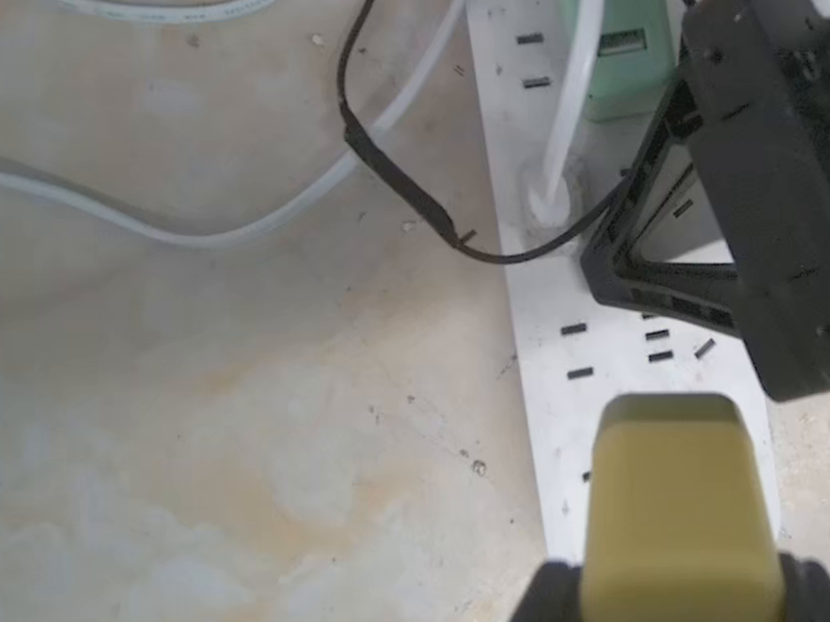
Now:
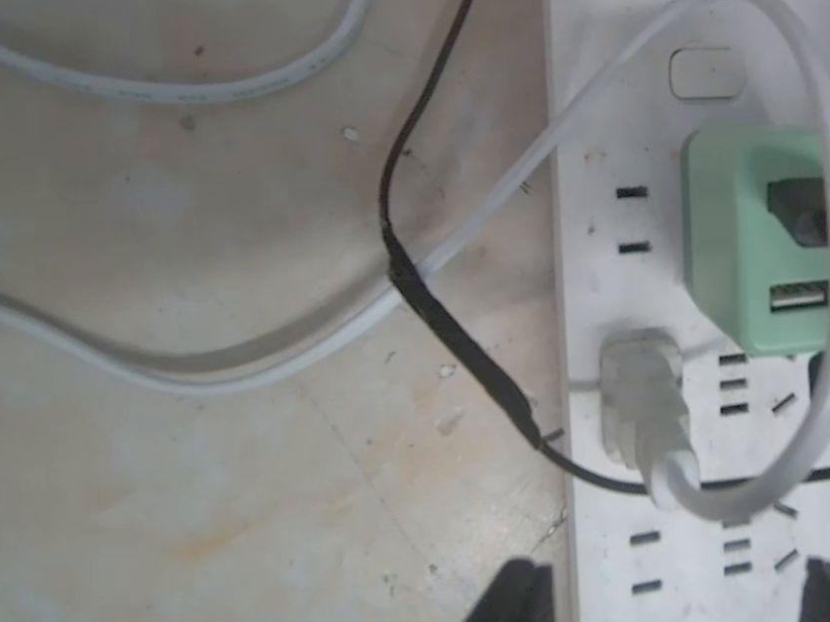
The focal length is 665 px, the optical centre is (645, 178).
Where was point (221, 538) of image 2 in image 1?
[234, 375]
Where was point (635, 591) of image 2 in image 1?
[570, 377]
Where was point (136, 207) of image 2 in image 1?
[158, 107]
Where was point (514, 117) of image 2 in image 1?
[445, 15]
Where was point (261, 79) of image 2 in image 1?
[246, 1]
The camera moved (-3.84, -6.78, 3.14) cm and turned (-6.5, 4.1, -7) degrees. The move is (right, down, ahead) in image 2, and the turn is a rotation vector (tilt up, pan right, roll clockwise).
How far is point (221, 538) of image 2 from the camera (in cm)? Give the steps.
In image 1: (234, 375)
Lens distortion: small, but non-square pixels can throw off triangulation
Estimated depth ≈ 16.7 cm
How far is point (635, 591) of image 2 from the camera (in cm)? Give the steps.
In image 1: (570, 377)
Lens distortion: small, but non-square pixels can throw off triangulation
Estimated depth ≈ 16.6 cm
